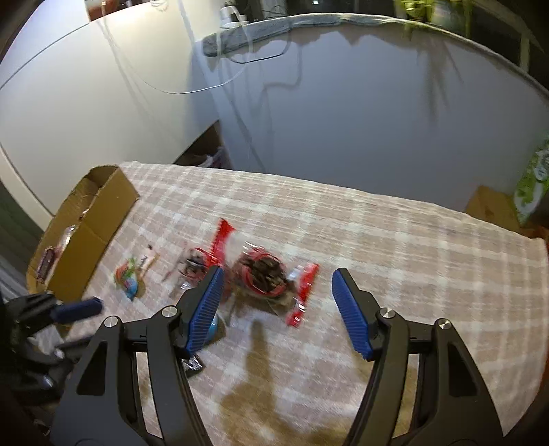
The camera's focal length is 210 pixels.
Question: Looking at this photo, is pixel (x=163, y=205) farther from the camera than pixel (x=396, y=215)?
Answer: yep

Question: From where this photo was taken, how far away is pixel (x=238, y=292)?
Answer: 17.1 cm

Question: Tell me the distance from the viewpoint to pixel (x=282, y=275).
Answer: 15.2 cm

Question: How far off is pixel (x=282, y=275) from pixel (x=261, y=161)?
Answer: 72.1 cm

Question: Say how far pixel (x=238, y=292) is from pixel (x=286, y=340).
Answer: 5.9 cm

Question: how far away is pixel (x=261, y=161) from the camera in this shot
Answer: 82.1 cm

